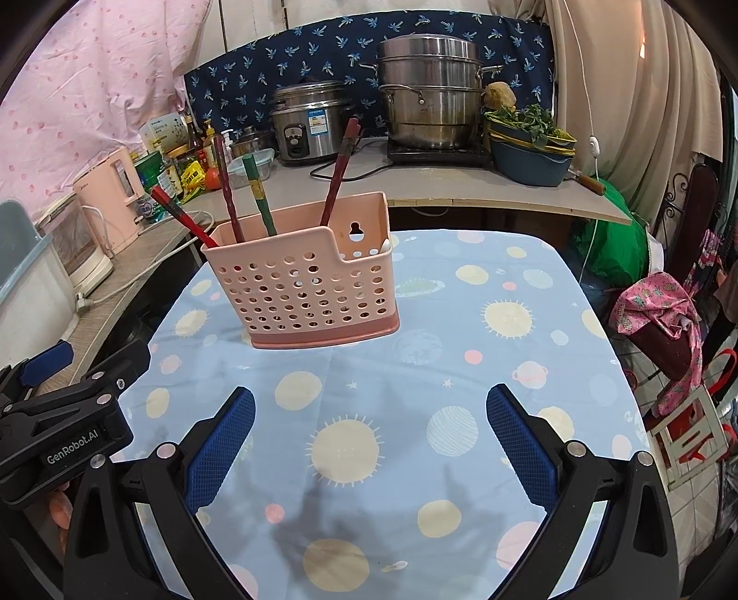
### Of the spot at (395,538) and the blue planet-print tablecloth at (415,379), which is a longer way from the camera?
blue planet-print tablecloth at (415,379)

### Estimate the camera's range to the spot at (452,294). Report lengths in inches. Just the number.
14.3

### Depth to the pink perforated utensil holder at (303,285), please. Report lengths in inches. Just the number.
10.7

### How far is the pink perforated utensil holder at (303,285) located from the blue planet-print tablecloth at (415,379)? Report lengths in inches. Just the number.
5.7

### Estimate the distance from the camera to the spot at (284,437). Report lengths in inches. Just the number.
9.8

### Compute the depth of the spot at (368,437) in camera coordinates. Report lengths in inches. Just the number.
9.5

